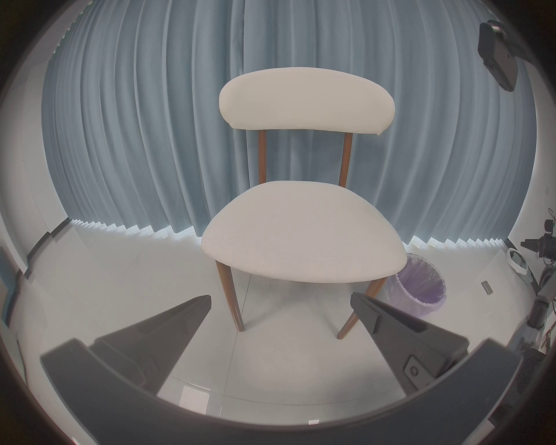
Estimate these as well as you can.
Query: Along the camera's viewing axis, how much farther is the spot at <257, 353> than the spot at <371, 240>?
Result: About 16.9 centimetres further away.
Query: At what distance from the camera does the spot at <287, 158> appear?
Result: Around 57.4 centimetres.
Query: Relative to the camera, is the spot at <255, 194> farther off than the spot at <145, 211>? (yes/no)
Result: no
Query: please estimate depth for the spot at <192, 194>
Result: Looks like 72.4 centimetres.
Query: Tell me the distance from the camera to the spot at <349, 154>.
Result: About 47.0 centimetres from the camera.
